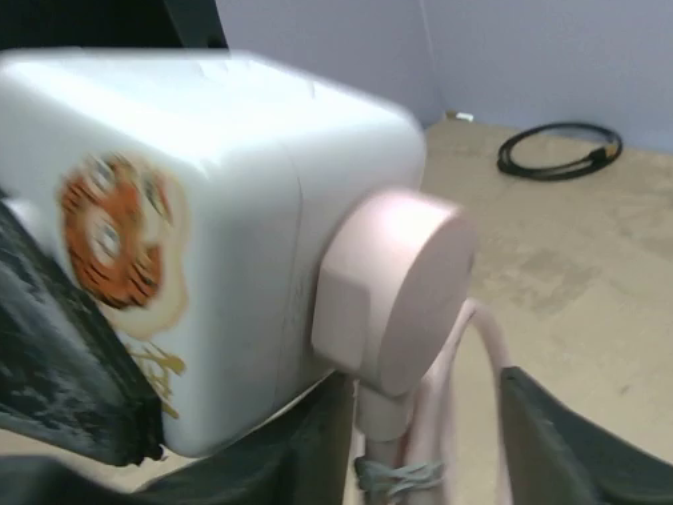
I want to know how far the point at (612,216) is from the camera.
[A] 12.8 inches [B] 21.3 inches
B
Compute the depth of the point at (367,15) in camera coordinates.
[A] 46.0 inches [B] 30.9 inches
B
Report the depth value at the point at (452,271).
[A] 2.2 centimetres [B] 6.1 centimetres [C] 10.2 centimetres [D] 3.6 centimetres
C
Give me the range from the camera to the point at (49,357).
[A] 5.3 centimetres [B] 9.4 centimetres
B
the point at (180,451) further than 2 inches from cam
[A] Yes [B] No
A
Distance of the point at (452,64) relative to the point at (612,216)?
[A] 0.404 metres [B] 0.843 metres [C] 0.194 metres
A
